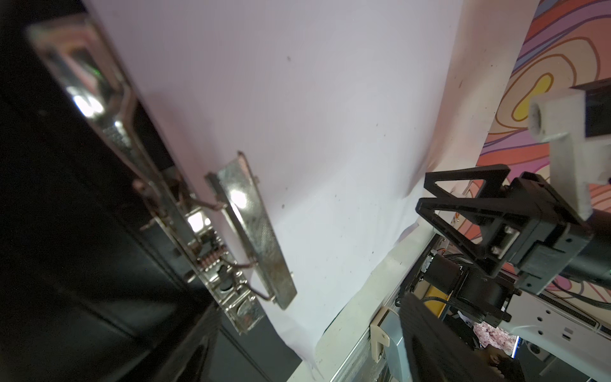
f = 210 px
In the direction the gripper is pointing, how far off is the paper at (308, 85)?
Options: 3 centimeters | 6 centimeters
3 centimeters

In the gripper's own frame, where vertically is the paper compared with the gripper's line of pointing?
Options: up: 8 centimeters | down: 8 centimeters
up: 8 centimeters

